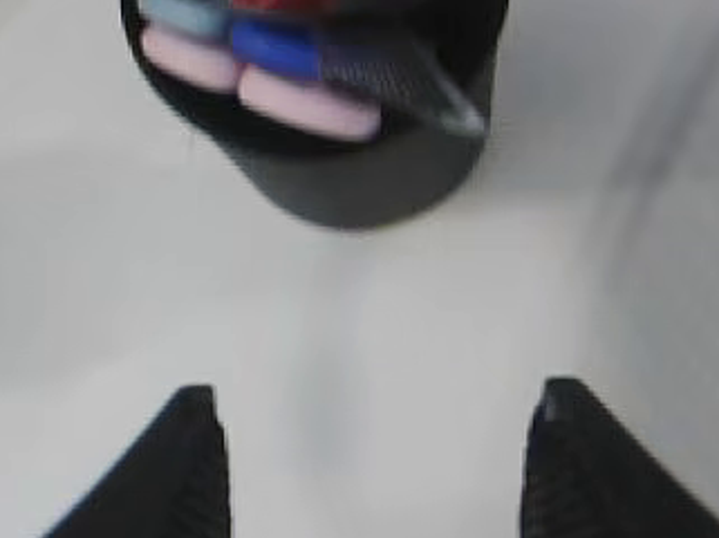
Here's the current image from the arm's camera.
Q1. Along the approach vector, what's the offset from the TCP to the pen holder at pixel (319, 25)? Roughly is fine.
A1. Roughly 11 cm ahead of the tips.

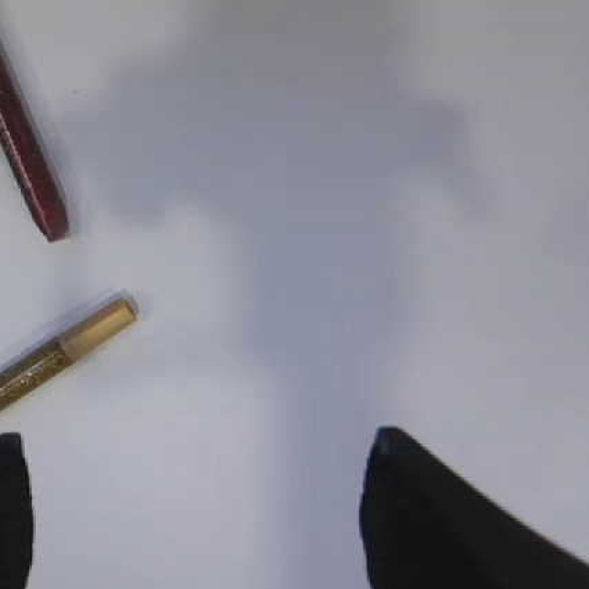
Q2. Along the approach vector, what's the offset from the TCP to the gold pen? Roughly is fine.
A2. Roughly 15 cm ahead of the tips.

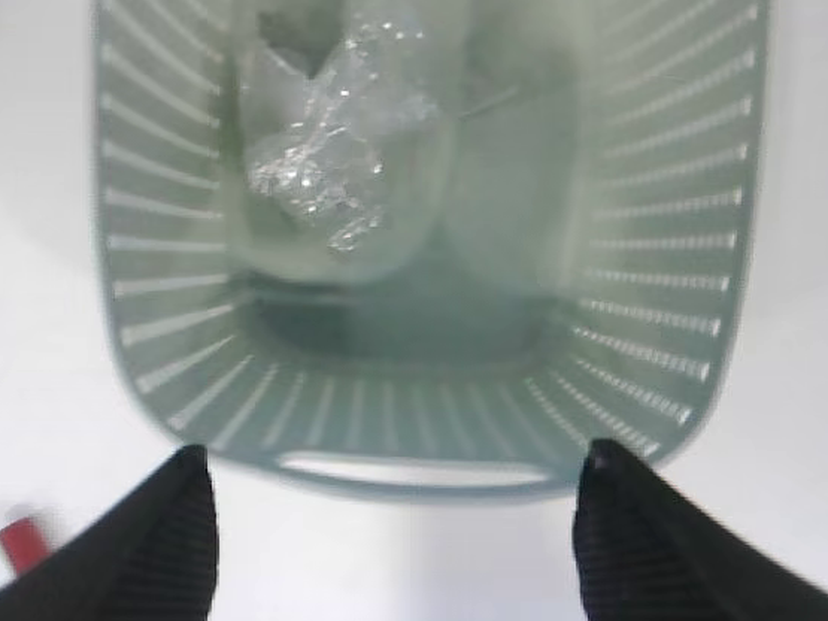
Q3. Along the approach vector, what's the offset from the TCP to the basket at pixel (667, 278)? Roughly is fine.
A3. Roughly 10 cm ahead of the tips.

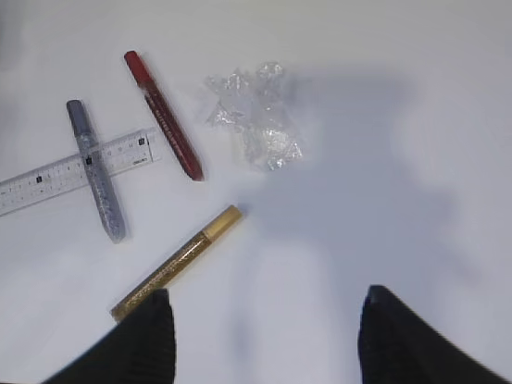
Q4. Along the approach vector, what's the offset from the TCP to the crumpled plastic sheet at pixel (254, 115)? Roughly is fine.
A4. Roughly 28 cm ahead of the tips.

